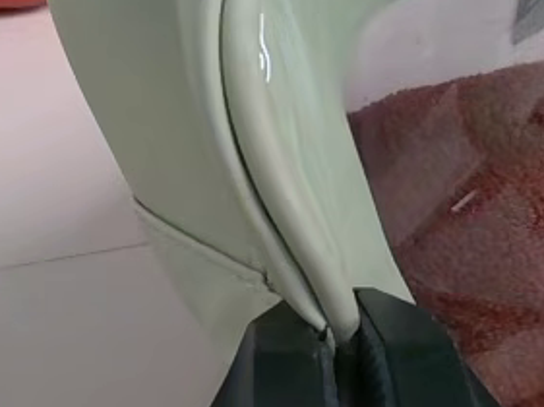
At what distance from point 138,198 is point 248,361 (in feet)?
0.190

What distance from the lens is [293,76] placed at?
8.8cm

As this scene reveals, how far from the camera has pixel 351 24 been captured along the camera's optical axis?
0.094 m

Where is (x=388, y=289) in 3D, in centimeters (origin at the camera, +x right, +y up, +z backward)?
(1.4, -1.1, -9.3)

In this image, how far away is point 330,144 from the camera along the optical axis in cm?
8.9

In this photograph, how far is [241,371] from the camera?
74 mm

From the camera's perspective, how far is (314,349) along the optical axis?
7.6 cm

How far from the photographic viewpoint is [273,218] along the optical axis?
8.4 centimetres

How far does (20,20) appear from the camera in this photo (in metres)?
0.392

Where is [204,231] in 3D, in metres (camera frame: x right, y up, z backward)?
(-0.010, -0.004, -0.112)

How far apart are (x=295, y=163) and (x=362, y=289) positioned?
17 mm

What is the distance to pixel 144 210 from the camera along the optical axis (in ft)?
0.414

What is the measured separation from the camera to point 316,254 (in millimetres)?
83

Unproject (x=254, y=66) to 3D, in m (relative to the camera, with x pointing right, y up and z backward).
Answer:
(-0.002, 0.015, -0.084)
